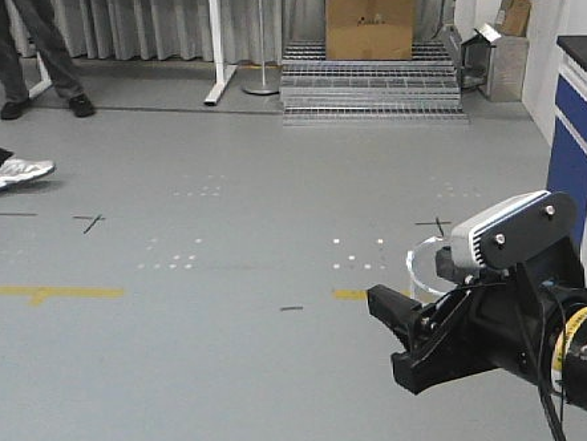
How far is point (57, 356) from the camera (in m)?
1.878
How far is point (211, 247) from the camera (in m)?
2.420
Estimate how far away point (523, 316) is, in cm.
38.0
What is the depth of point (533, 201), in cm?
39.1
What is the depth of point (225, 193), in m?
2.721
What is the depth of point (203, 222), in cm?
248.6
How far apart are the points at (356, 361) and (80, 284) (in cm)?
95.8
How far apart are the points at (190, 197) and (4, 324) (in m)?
0.883
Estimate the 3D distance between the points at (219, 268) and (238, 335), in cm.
32.8
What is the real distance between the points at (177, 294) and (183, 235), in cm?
33.2
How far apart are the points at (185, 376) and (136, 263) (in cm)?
59.4
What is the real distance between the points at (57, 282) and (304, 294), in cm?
85.2
